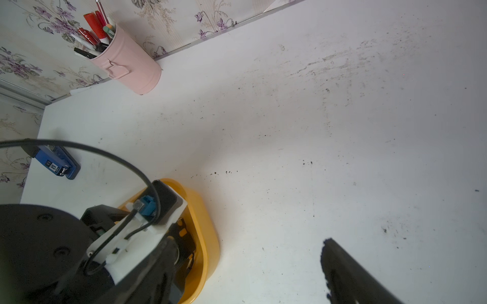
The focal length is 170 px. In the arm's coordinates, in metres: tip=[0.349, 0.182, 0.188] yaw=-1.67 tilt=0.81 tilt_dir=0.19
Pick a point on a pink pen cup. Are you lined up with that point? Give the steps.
Pink pen cup: at (127, 64)
Spot straight below the gripper: (280, 222)
Gap right in the picture ≈ -0.300 m
Gap up in the picture ≈ 0.291 m
Picture right, in the arm's axes = (cos(yaw), sin(yaw)) = (cos(-1.67), sin(-1.67)) = (-0.099, -0.995)
Picture up, in the arm's axes = (-sin(yaw), cos(yaw)) = (0.995, -0.099)
Move = gap right × picture right + gap up × picture up = -0.300 × (-0.099, -0.995) + 0.291 × (0.995, -0.099) = (0.319, 0.270) m
Goal = tip + move = (0.349, 0.182) + (0.319, 0.270) = (0.668, 0.452) m
Length of the move = √(0.319² + 0.270²) = 0.418 m
Lined up (within 0.02 m)? 0.418 ≥ 0.02, so no
